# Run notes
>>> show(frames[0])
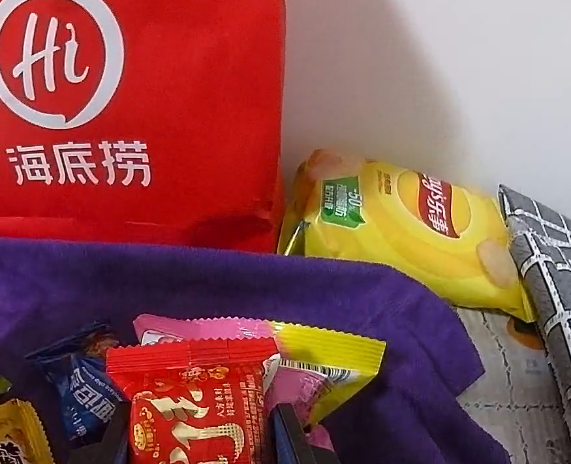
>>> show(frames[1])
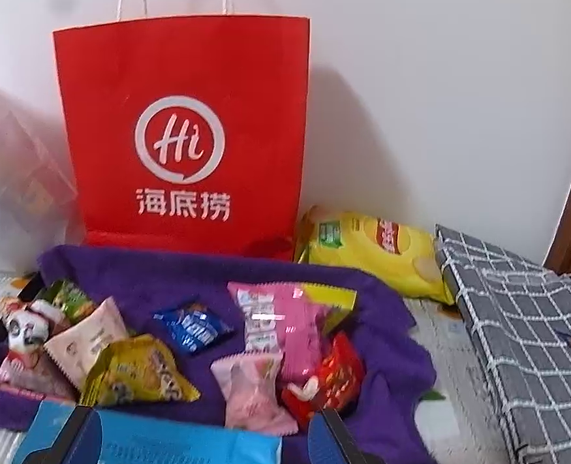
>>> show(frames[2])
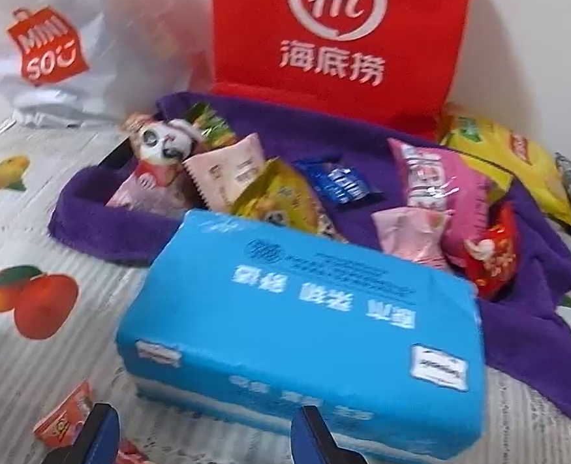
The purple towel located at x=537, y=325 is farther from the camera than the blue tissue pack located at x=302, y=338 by 5.4 centimetres.
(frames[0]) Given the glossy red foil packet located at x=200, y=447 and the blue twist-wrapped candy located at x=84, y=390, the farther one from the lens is the blue twist-wrapped candy.
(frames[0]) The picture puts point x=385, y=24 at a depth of 27.2 centimetres.
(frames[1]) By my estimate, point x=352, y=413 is 28.0 centimetres from the camera.
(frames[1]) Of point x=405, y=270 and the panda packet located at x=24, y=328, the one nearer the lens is the panda packet located at x=24, y=328.
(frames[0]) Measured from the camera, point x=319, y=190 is 26.2 centimetres away.
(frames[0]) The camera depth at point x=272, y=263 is 22.5 centimetres.
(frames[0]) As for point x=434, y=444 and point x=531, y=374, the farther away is point x=531, y=374.
